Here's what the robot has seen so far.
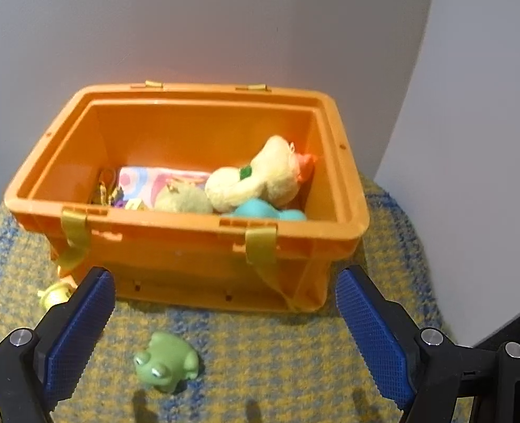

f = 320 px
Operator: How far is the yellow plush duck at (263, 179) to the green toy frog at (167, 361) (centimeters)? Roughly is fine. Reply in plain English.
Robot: Roughly 21 cm.
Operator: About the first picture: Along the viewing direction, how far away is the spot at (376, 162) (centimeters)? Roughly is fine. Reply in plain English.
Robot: About 55 cm from the camera.
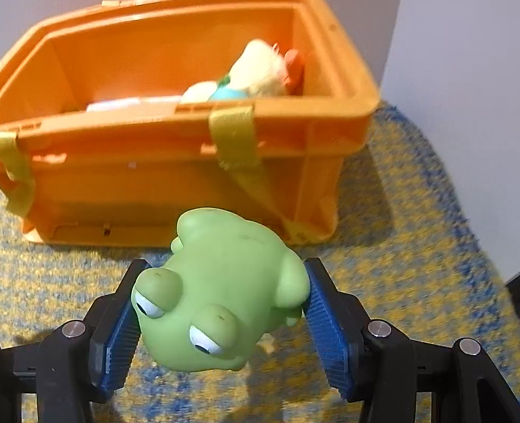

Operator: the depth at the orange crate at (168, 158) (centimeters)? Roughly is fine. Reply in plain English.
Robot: About 18 cm from the camera.
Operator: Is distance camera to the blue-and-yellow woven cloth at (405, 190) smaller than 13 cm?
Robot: no
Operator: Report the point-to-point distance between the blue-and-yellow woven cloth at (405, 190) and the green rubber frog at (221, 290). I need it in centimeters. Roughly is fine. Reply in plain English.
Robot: Close to 28 cm.
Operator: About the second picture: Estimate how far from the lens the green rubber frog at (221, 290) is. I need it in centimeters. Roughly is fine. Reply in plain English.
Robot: Estimated at 9 cm.
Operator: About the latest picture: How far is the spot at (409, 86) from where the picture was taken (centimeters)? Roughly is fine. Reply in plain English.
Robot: I'd say 39 cm.
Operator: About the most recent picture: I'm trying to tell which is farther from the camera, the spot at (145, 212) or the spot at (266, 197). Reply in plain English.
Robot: It would be the spot at (145, 212).
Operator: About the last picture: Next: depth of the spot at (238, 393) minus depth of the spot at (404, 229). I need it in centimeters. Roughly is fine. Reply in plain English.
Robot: Close to -8 cm.
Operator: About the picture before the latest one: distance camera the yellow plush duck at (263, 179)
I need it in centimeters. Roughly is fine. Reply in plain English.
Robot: The depth is 35 cm.
